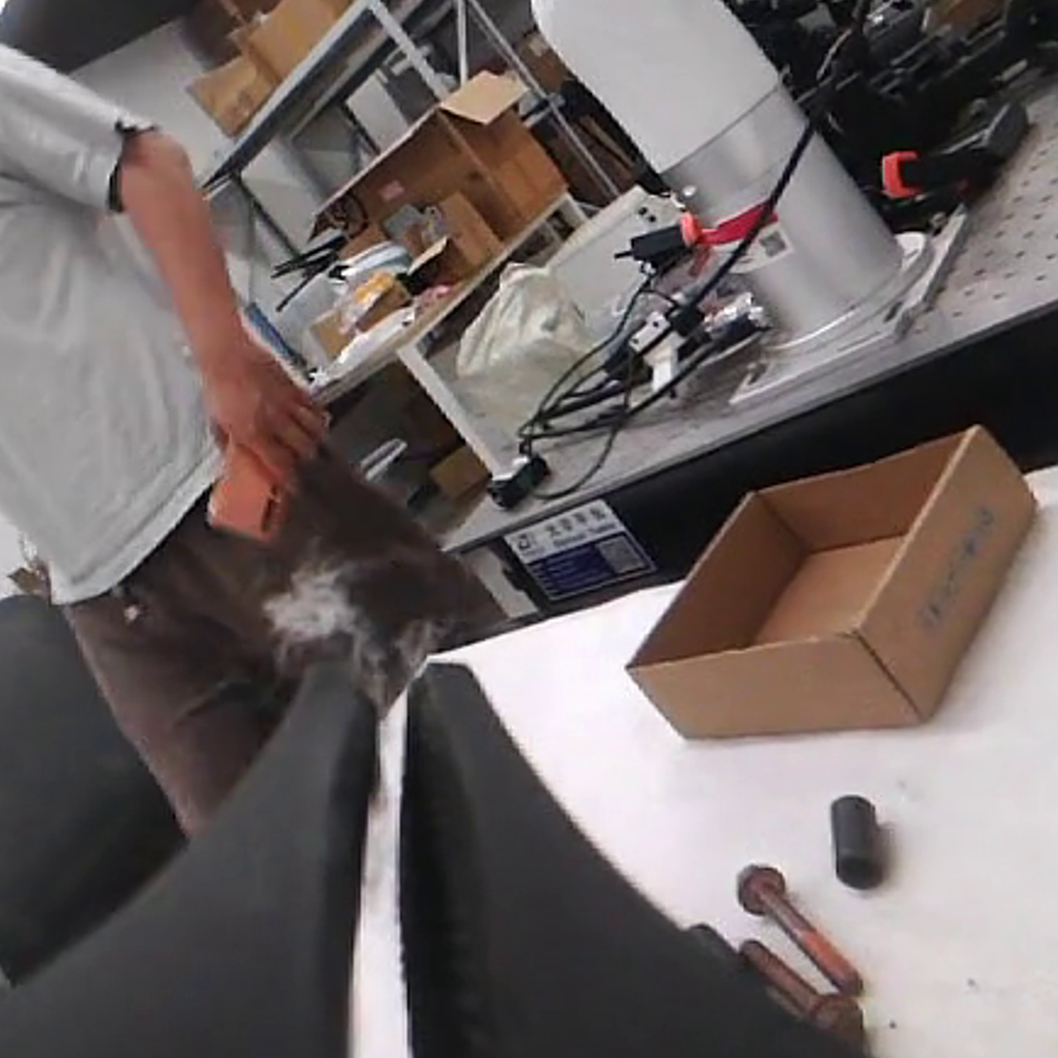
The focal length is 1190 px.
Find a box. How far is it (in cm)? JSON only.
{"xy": [844, 591], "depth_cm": 63.8}
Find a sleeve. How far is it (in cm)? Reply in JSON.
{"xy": [854, 842], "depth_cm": 46.4}
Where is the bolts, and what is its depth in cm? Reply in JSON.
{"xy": [795, 925], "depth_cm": 45.5}
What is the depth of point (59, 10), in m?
4.436
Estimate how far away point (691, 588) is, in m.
0.661
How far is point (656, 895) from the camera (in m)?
0.538
